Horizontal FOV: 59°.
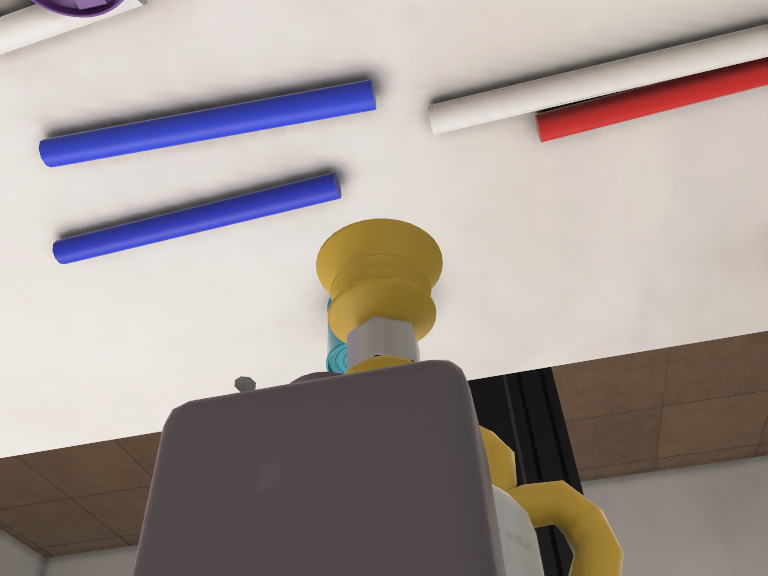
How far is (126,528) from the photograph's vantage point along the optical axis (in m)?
2.783

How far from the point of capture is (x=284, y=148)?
448mm

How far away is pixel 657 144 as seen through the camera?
1.503 ft

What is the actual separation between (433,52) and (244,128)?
12.2 centimetres

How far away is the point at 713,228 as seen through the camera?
517mm

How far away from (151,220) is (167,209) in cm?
1.4

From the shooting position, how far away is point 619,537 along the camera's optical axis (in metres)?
2.475

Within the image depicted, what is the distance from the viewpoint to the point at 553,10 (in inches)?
15.26

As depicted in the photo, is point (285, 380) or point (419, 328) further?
point (285, 380)

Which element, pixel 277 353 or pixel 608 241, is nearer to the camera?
pixel 608 241

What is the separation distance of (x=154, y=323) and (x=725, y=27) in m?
0.463

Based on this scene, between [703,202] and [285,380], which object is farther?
[285,380]

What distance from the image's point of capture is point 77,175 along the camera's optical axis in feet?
1.501

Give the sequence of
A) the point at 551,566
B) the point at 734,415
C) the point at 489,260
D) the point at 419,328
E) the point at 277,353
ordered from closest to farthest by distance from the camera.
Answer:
1. the point at 419,328
2. the point at 489,260
3. the point at 277,353
4. the point at 551,566
5. the point at 734,415

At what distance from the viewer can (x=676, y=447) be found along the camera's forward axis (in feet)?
8.133

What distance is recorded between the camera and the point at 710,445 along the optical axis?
2.478 metres

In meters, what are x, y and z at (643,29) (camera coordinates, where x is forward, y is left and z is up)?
(0.398, -0.151, 0.150)

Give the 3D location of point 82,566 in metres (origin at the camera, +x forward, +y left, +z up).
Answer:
(2.892, 1.271, -1.174)

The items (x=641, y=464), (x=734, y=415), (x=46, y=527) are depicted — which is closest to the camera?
(x=734, y=415)

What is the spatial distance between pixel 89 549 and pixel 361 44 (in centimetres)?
307.4

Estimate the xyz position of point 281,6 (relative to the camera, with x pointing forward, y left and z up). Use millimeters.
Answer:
(380, 57, 156)

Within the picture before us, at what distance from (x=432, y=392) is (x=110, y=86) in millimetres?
407

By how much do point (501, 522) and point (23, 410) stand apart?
0.680 m
